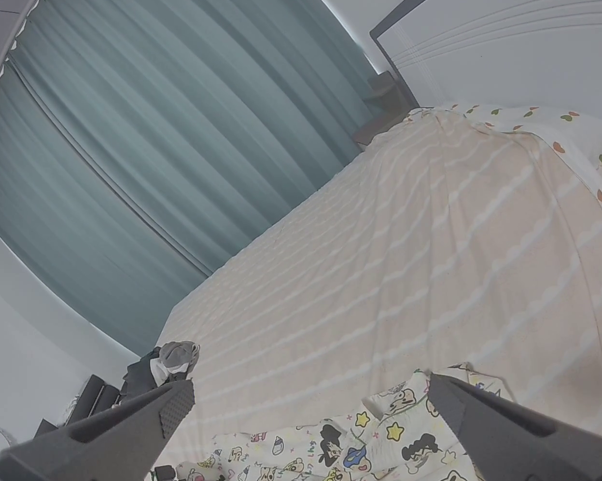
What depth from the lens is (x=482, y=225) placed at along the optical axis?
0.341 meters

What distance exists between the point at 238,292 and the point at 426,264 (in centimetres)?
80.0

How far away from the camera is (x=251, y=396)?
1.666 feet

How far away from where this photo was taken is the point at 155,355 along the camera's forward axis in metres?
0.808

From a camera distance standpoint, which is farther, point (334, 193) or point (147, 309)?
point (147, 309)

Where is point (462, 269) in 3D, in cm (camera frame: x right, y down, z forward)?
(25.1, 4.2, 34.5)

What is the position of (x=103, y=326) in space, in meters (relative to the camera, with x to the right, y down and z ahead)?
(-2.079, 0.864, 2.109)

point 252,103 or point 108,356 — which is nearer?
point 252,103

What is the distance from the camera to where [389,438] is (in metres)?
0.247

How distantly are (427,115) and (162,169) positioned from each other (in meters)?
1.513

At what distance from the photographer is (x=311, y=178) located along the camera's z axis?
1.564m

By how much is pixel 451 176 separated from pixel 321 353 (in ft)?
1.427

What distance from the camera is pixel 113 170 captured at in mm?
1444

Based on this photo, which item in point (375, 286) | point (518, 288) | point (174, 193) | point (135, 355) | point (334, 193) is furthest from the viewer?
point (135, 355)

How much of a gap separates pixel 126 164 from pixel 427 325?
73.08 inches

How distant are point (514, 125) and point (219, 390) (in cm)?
93.7

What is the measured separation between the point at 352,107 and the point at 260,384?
1536 mm

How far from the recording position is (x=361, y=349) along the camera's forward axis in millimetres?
415

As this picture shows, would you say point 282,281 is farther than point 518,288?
Yes

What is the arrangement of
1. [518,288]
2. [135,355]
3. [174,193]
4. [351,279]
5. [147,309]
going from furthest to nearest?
[135,355], [147,309], [174,193], [351,279], [518,288]

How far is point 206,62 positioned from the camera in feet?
3.989

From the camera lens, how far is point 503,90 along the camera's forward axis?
50.9 centimetres

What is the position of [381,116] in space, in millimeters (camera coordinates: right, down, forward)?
(477, -743, 1378)
